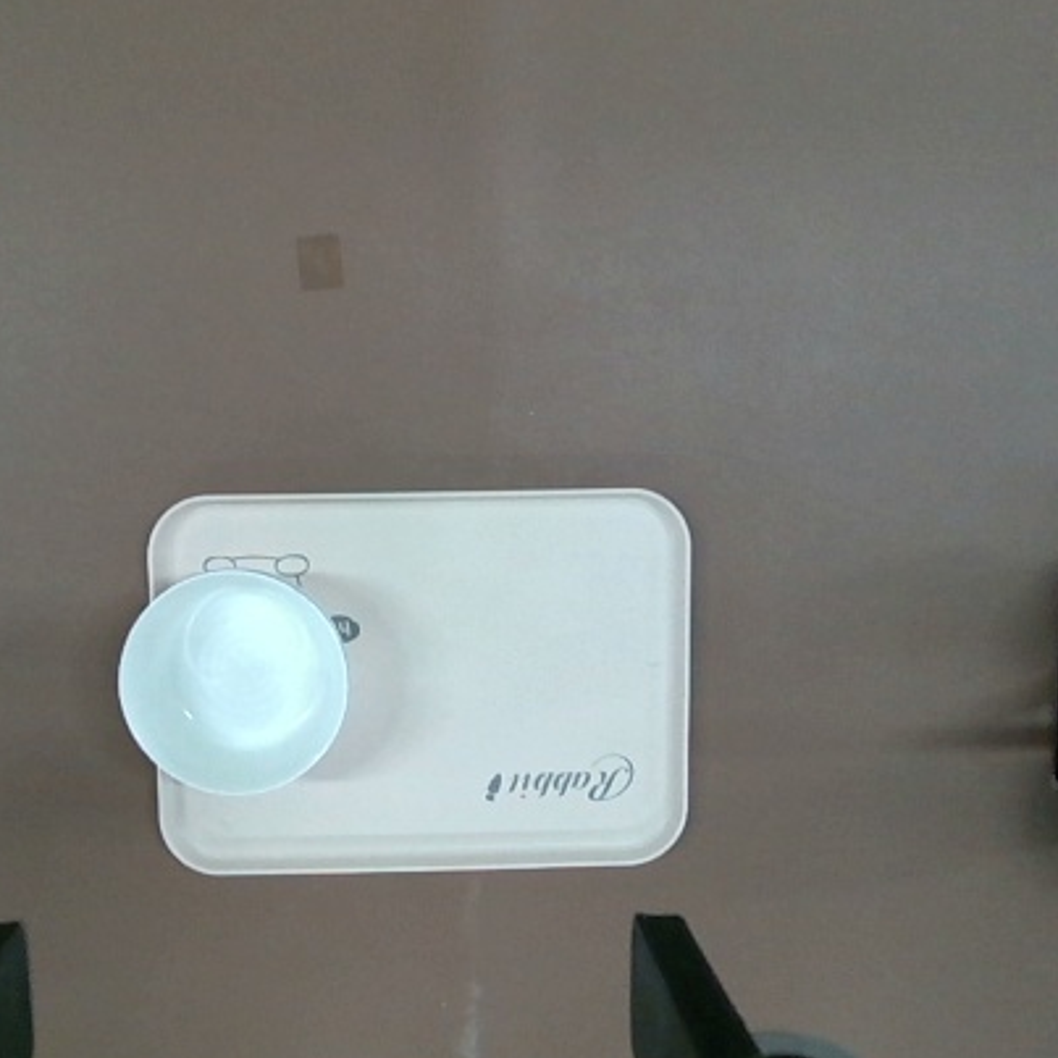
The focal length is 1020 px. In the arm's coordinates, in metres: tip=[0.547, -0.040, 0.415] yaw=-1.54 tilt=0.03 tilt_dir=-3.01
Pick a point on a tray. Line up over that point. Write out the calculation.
Tray: at (510, 620)
Going straight down, the gripper lands at: (380, 578)
Gap right in the picture: about 0.073 m
Gap up in the picture: about -0.026 m
Picture right, in the arm's axes = (cos(yaw), sin(yaw)) = (cos(-1.54), sin(-1.54)) = (0.031, -1.000)
Picture up, in the arm's axes = (-sin(yaw), cos(yaw)) = (1.000, 0.031)
Move = gap right * picture right + gap up * picture up = 0.073 * (0.031, -1.000) + (-0.026) * (1.000, 0.031) = (-0.024, -0.074) m
Target = tip + move = (0.547, -0.040) + (-0.024, -0.074) = (0.523, -0.114) m
Length of the move = sqrt((-0.024)^2 + (-0.074)^2) = 0.078 m
Lined up before moving (within 0.02 m)? 0.078 >= 0.02, so no
